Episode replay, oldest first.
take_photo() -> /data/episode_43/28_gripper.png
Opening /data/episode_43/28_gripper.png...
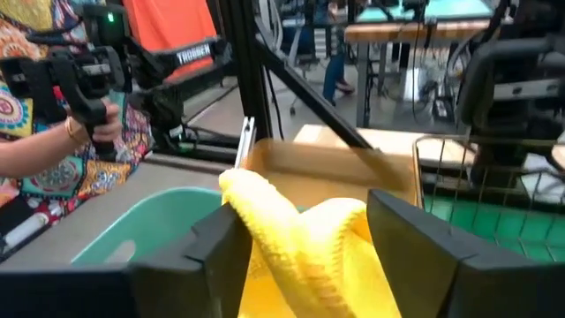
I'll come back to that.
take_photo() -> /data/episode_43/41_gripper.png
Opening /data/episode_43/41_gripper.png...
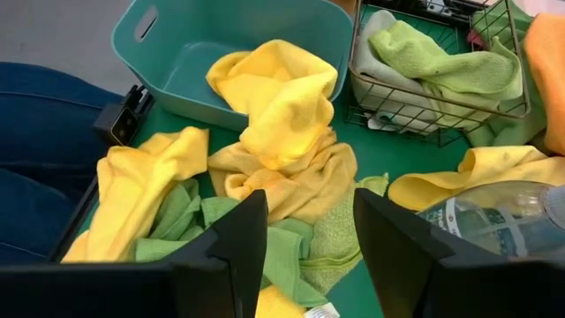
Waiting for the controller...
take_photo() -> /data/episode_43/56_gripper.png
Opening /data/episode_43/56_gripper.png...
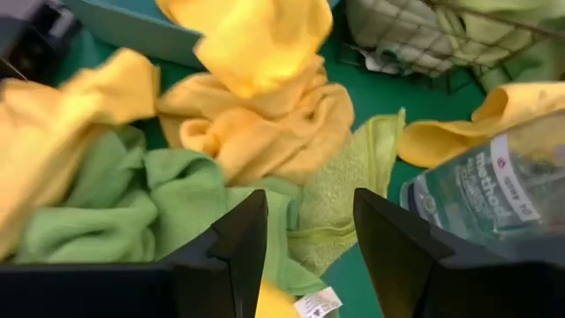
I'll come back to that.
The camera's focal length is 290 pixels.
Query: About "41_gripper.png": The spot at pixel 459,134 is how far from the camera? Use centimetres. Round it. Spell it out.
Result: Forty-six centimetres.
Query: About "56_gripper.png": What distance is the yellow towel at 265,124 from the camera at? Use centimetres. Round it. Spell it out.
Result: Twenty-three centimetres.
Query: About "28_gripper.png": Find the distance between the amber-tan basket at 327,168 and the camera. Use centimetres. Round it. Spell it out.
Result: Forty-six centimetres.
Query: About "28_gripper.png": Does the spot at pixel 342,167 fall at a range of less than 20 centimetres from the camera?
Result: No.
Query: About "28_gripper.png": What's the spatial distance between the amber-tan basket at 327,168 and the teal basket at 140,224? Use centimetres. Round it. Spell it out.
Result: Twenty-eight centimetres.
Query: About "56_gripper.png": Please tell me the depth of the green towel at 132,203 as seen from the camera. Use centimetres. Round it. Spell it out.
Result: Twenty-one centimetres.
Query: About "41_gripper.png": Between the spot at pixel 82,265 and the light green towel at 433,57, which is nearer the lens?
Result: The spot at pixel 82,265.
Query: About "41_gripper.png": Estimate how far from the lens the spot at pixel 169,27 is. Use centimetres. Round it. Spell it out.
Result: Forty-three centimetres.
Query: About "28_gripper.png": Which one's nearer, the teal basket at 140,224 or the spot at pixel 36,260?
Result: The teal basket at 140,224.
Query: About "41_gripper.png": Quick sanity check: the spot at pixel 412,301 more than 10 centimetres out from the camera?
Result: No.
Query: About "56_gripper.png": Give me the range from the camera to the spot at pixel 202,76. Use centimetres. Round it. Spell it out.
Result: Twenty-five centimetres.
